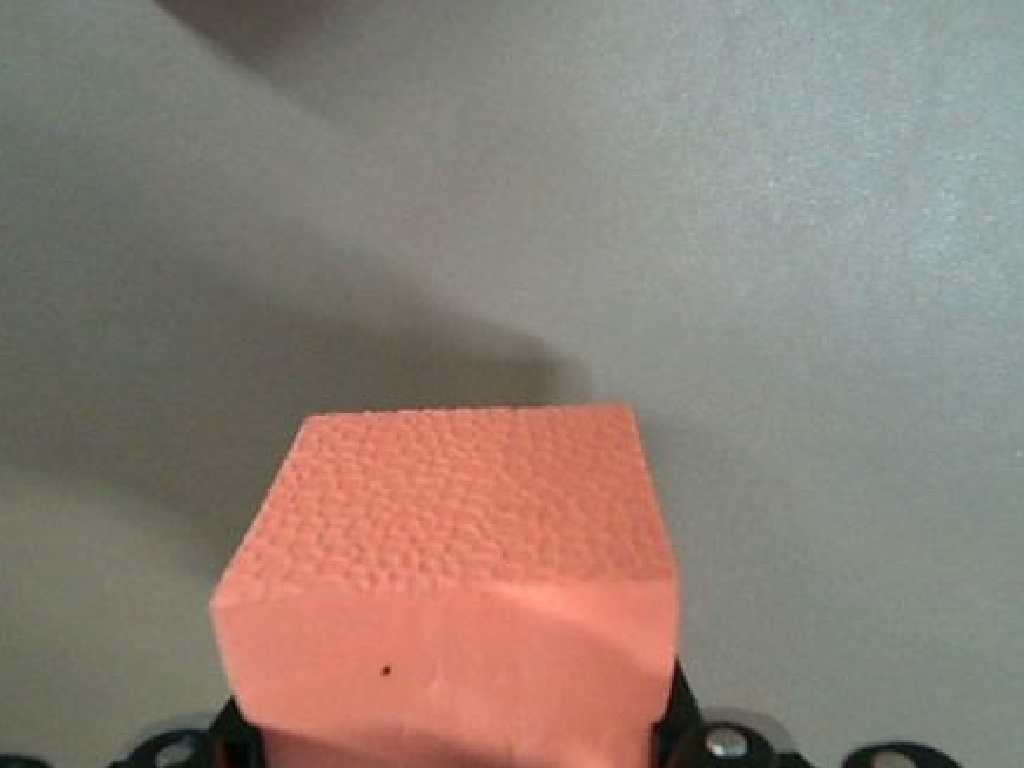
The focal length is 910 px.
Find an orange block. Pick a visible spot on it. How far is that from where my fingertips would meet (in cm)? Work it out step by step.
Where the fingertips would meet: pixel (473, 653), depth ≈ 16.4 cm
Orange block: pixel (447, 607), depth ≈ 11.2 cm
Forward = object depth - fingertip depth = 11.2 - 16.4 = -5.2 cm
Right of the fingertips ≈ 0.0 cm
Down from the fingertips ≈ -2.5 cm
Distance = sqrt(forward^2 + right^2 + down^2) = sqrt((-5.2)^2 + 0.0^2 + (-2.5)^2) = 5.8 cm
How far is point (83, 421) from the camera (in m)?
0.196
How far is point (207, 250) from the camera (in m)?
0.185
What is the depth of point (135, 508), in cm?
20.2
